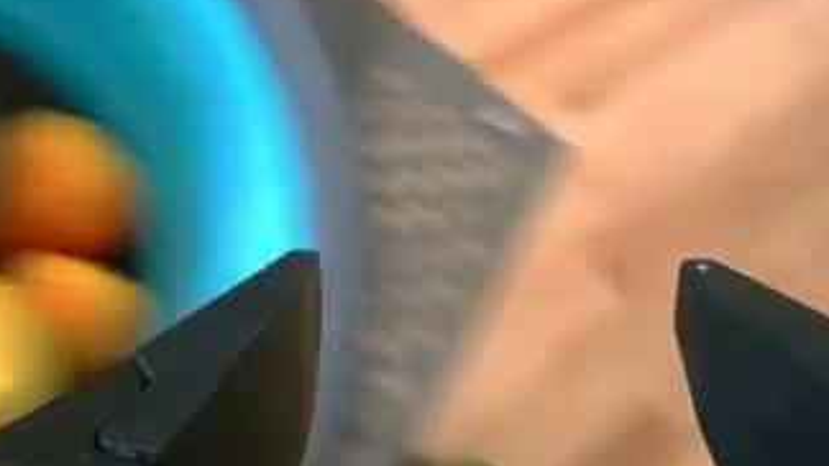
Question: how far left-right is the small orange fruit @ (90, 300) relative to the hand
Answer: Should be 8.1 centimetres to the left.

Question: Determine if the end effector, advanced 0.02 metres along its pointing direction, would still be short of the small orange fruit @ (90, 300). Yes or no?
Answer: Yes.

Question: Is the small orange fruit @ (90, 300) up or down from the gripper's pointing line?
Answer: The gripper should go down.

